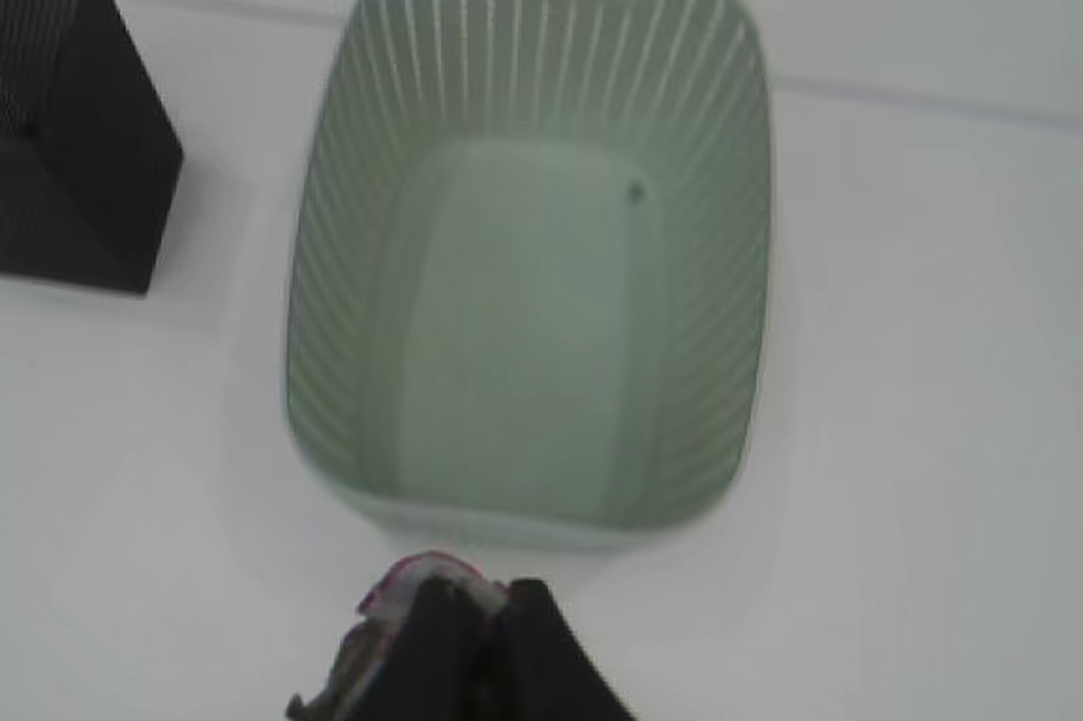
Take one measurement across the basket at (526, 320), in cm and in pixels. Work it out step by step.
Actual size ≈ 15.7 cm
Edges: (296, 258), (766, 276)
Size in the image = √((766 − 296)² + (276 − 258)²) = 470 px
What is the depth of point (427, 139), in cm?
41.0
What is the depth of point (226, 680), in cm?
34.8
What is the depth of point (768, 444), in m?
0.383
